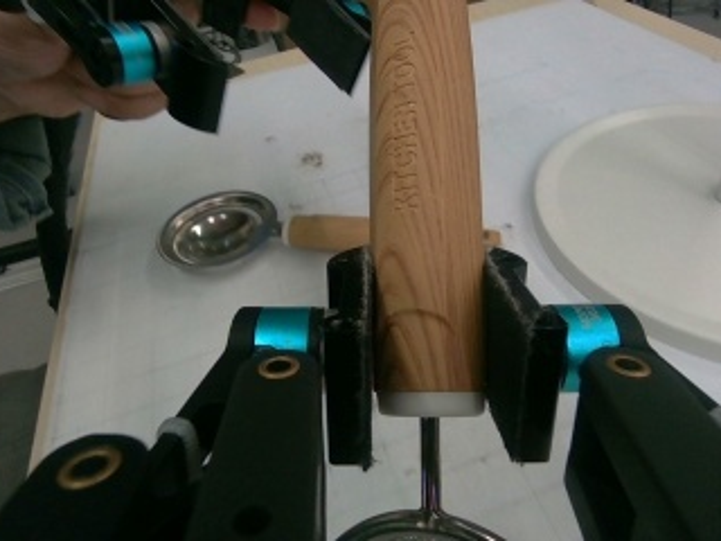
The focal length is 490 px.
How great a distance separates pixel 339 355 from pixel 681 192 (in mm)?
272

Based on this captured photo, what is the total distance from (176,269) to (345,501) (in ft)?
0.581

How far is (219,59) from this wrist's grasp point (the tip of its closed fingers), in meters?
0.078

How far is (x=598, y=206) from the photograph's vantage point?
0.269 metres

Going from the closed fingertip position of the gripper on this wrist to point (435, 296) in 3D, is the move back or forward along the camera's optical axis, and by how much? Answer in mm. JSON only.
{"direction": "back", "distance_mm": 32}

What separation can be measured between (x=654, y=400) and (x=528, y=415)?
2.0 centimetres

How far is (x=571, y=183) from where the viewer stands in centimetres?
28.6

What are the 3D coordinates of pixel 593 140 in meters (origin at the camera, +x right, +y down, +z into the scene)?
(0.152, -0.085, 0.314)

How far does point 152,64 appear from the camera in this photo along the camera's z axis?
130 millimetres

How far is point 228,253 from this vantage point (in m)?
0.287

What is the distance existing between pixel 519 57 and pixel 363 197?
0.758 ft

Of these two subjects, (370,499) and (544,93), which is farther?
(544,93)

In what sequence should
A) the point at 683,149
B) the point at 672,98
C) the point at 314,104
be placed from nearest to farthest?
the point at 683,149 < the point at 672,98 < the point at 314,104

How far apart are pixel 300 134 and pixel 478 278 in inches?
13.25

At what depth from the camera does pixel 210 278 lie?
29.0 centimetres

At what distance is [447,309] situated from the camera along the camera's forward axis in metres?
0.080

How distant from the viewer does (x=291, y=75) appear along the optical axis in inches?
18.76

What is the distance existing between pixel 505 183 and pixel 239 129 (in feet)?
0.749

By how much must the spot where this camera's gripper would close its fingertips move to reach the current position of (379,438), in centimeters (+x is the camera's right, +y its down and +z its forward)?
(-0.3, 6.4, 9.4)

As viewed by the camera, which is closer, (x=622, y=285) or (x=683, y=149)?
(x=622, y=285)

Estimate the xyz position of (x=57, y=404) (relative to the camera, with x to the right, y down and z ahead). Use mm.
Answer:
(-149, 66, 242)

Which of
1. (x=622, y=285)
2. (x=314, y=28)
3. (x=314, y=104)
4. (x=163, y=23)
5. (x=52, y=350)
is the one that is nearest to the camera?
(x=163, y=23)

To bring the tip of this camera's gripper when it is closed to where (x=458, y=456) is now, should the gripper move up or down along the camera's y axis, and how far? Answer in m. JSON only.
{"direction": "down", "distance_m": 0.068}

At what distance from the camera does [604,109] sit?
1.172 ft

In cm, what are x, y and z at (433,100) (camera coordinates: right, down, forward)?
(1.4, -3.2, 9.1)

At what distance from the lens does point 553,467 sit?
0.186m

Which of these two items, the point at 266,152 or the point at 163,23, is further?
the point at 266,152
